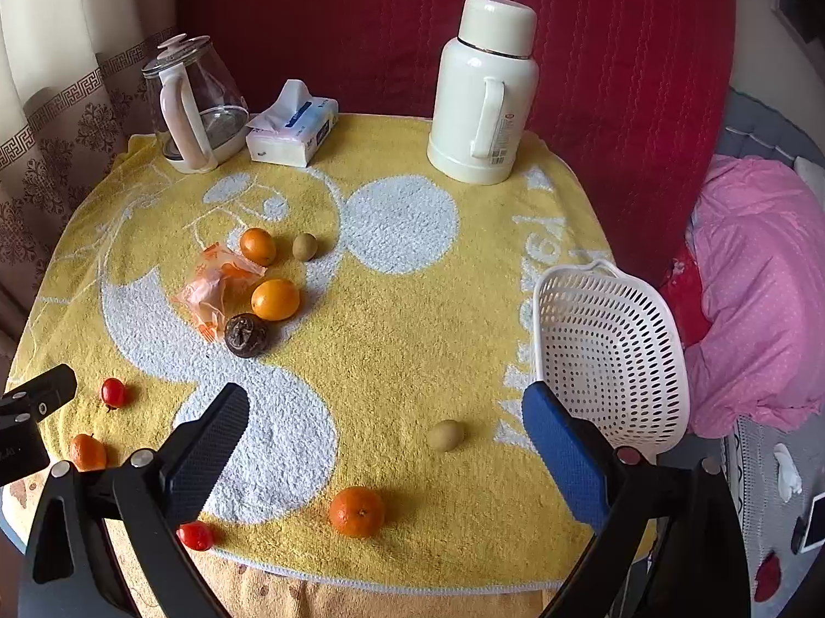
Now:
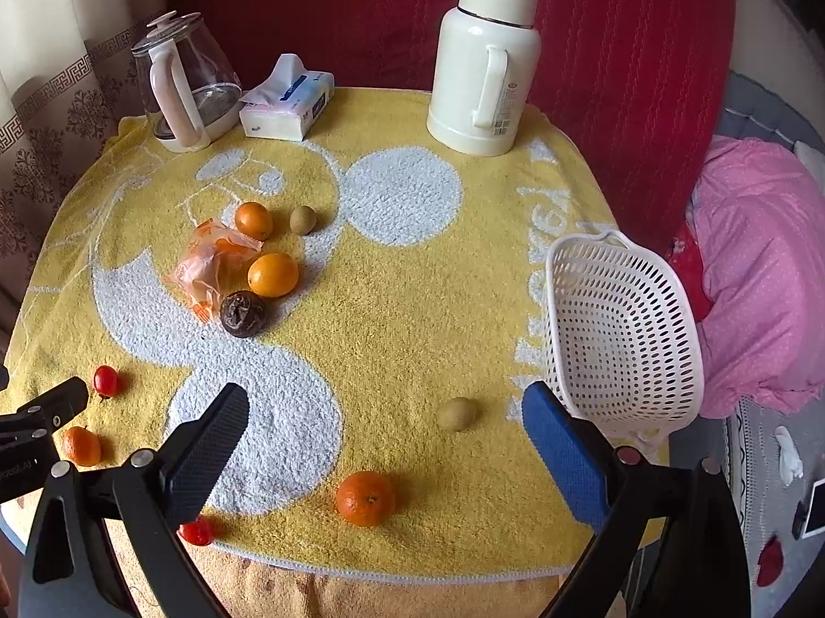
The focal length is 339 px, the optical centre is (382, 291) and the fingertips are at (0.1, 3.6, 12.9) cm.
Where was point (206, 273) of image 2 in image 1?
[212, 295]
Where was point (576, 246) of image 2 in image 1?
[565, 276]
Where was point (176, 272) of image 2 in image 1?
[183, 293]
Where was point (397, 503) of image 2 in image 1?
[387, 517]
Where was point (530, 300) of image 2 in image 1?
[520, 328]
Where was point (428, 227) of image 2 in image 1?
[424, 255]
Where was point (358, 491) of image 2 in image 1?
[350, 504]
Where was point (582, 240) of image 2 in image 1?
[571, 270]
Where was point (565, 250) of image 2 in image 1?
[554, 279]
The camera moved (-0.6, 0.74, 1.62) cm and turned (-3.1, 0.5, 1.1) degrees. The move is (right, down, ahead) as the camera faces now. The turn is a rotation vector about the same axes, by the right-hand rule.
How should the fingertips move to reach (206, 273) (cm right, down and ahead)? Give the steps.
Match in image 1: (212, 295)
Lens distortion: too large to triangulate
Depth ≈ 26.3 cm
Right of the camera ≈ -15.1 cm
Down from the camera ≈ -1.6 cm
Offset = (right, down, depth) − fingertips = (-15.1, -1.6, 26.3) − (0.1, 3.6, 12.9) = (-15.2, -5.2, 13.4) cm
Would closing now pinch that exact spot? no
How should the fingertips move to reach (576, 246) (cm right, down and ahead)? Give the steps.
Match in image 1: (565, 276)
Lens distortion: too large to triangulate
Depth ≈ 25.3 cm
Right of the camera ≈ 16.5 cm
Down from the camera ≈ -3.8 cm
Offset = (right, down, depth) − fingertips = (16.5, -3.8, 25.3) − (0.1, 3.6, 12.9) = (16.4, -7.4, 12.4) cm
Would closing now pinch that exact spot? no
